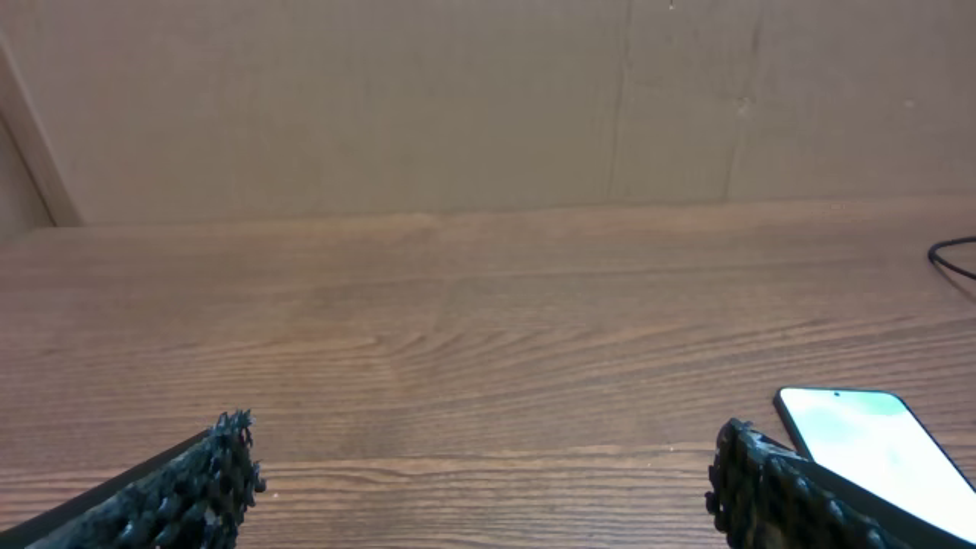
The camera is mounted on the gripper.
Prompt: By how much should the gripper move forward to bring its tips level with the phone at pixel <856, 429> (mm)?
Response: About 154 millimeters.

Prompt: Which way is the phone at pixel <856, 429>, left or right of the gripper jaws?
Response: Right for the phone at pixel <856, 429>.

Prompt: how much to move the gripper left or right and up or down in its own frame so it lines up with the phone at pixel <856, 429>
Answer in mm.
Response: Go 221 millimeters right and 140 millimeters down.

